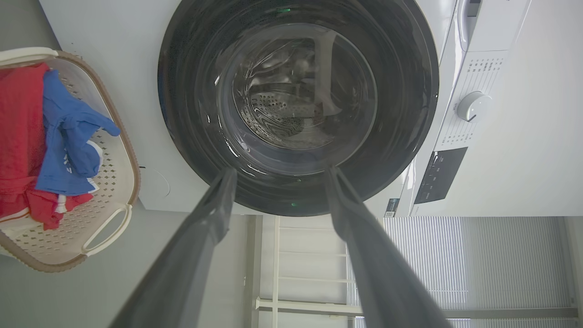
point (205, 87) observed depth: 16.2 inches
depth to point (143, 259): 26.9 inches
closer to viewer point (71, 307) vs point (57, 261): Point (57, 261)
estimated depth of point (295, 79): 17.6 inches
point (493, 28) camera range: 13.6 inches
